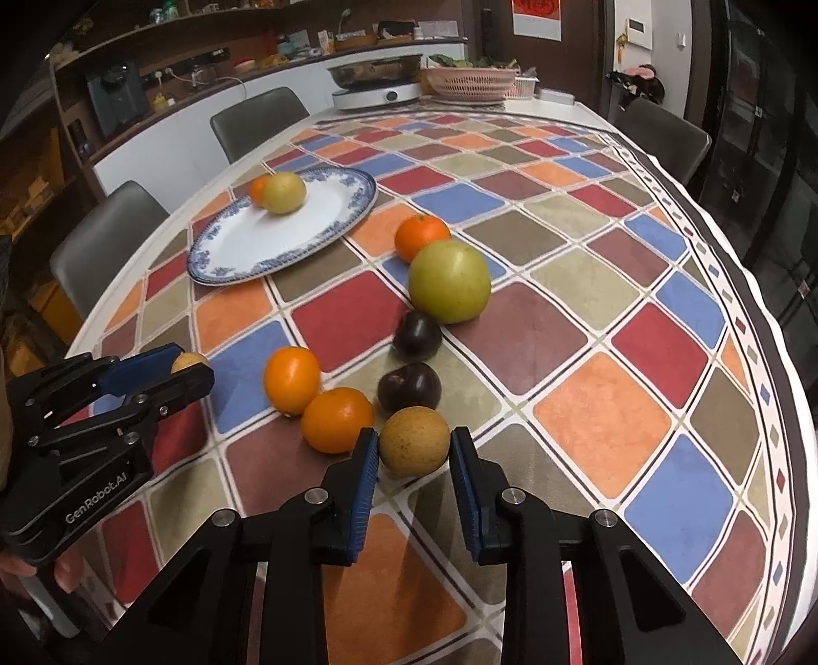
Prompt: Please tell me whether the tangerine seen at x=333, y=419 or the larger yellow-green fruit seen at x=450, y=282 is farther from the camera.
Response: It would be the larger yellow-green fruit.

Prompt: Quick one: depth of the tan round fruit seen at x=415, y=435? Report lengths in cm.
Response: It's 10.7 cm away.

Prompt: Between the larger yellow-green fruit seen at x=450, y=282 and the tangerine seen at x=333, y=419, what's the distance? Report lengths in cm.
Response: I'd say 9.0 cm.

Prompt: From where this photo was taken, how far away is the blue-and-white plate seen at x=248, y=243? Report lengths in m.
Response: Depth: 0.275 m.

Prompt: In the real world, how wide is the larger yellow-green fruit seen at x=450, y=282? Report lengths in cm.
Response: Close to 4.5 cm.

